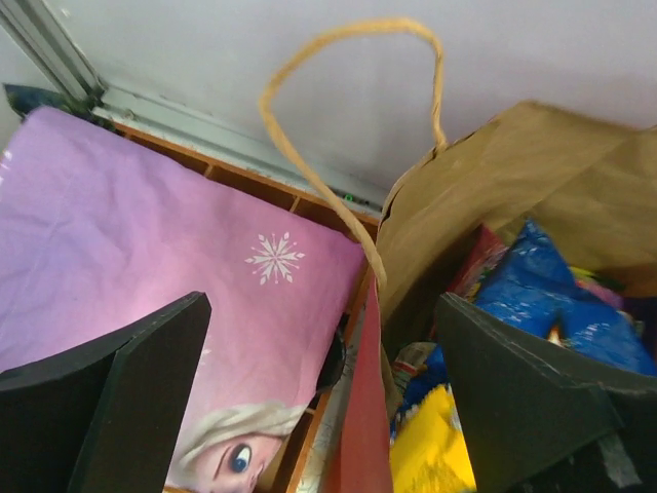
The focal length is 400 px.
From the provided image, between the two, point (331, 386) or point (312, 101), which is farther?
point (312, 101)

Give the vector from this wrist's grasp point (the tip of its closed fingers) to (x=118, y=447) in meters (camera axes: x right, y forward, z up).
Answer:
(-0.042, -0.064, -0.023)

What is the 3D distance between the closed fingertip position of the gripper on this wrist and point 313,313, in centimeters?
14.5

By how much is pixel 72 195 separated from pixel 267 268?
0.155m

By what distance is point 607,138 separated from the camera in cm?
21.6

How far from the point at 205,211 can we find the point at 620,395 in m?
0.288

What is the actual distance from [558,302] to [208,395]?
0.769 ft

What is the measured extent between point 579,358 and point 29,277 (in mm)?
343

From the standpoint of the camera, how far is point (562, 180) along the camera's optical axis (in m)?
0.258

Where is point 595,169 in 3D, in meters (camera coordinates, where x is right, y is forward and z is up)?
(0.164, 0.243, 0.051)

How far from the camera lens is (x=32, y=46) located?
14.29 inches

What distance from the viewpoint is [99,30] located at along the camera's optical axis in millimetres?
353

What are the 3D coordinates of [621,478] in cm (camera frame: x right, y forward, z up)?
(4.4, 5.9, -3.4)

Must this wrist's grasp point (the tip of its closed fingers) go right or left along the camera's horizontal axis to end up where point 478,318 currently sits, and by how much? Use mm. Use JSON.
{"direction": "right", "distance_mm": 46}

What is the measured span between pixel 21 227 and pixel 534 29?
1.190ft

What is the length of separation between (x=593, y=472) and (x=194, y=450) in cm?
26.2

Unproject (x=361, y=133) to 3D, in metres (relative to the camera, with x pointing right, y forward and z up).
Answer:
(0.028, 0.350, 0.105)

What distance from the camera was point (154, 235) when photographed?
0.965ft

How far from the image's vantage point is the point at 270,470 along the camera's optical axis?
32.1cm

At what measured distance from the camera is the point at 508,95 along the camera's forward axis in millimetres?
254

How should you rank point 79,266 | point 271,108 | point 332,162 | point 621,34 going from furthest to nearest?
point 332,162 > point 271,108 > point 79,266 > point 621,34

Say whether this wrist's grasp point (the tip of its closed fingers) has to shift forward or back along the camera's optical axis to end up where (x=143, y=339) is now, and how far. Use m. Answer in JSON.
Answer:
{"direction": "back", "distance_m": 0.052}

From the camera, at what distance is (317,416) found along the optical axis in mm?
313

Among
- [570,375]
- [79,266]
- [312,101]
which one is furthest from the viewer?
[312,101]

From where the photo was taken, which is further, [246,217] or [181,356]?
[246,217]

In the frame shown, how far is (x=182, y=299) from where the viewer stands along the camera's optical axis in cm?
13.4
